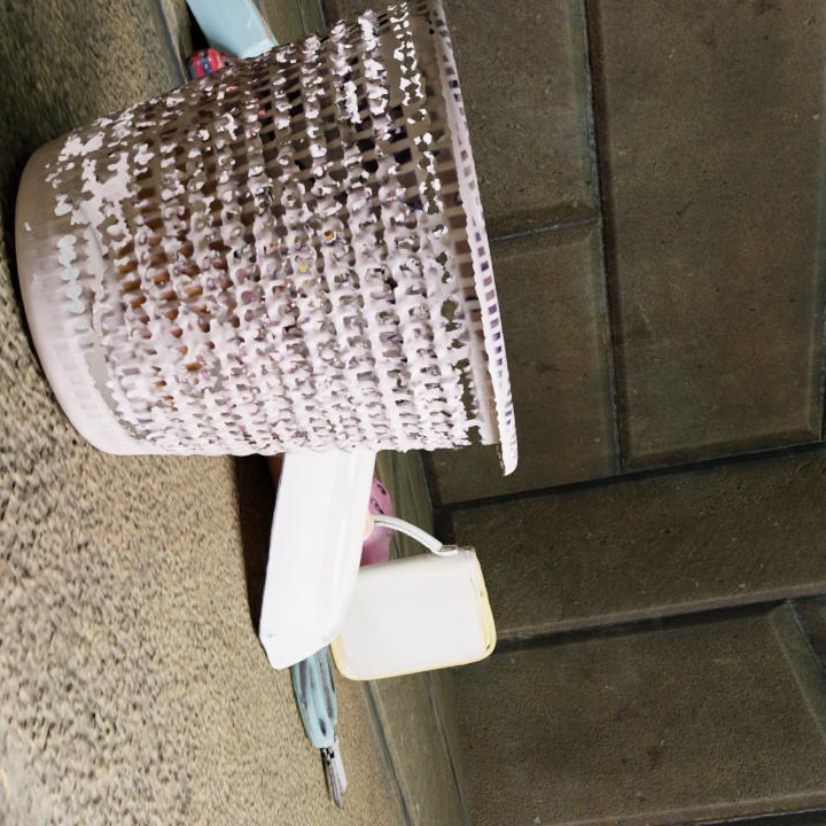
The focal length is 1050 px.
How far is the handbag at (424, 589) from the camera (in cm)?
104.5
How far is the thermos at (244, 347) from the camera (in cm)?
74.6
